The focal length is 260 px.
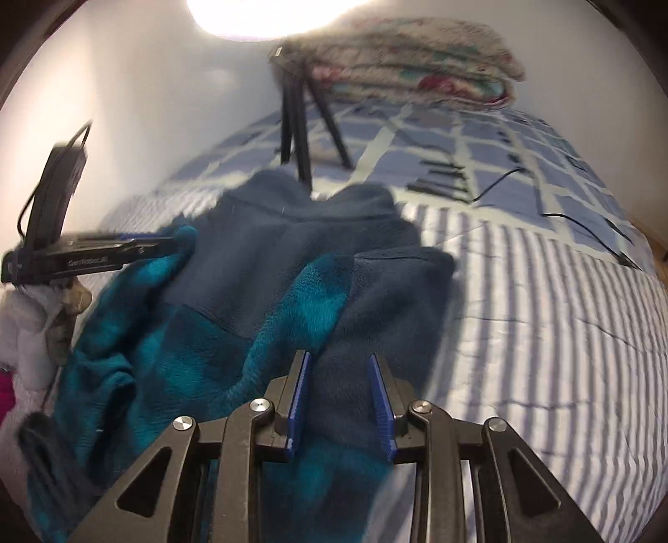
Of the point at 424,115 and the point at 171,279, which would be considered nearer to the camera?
the point at 171,279

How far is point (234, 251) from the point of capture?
7.78 inches

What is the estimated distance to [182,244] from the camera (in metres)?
0.214

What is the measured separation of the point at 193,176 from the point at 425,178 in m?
0.426

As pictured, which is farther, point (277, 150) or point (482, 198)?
point (277, 150)

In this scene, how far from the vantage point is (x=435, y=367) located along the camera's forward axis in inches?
5.78

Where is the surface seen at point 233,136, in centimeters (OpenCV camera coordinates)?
(-28.1, -41.2, 56.9)

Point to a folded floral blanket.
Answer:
(417, 71)

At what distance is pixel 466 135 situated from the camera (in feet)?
1.393

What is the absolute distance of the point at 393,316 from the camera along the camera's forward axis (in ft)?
0.450

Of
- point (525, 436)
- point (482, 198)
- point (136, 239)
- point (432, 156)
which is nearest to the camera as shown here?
point (525, 436)

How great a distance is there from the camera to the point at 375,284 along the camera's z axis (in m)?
0.144

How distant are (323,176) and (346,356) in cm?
27.5

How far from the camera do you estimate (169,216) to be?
0.299 m

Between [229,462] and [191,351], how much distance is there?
0.124 m

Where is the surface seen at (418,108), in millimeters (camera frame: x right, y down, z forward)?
(228, -495, 557)

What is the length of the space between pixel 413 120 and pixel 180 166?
1.839 feet

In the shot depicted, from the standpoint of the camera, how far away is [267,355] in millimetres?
124
